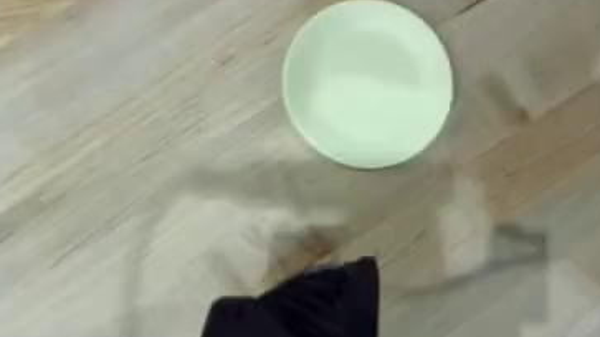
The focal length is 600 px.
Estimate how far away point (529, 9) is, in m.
0.43
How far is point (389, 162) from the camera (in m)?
0.41
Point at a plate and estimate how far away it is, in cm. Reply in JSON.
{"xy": [367, 83], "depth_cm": 41.0}
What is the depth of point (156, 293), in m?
0.40
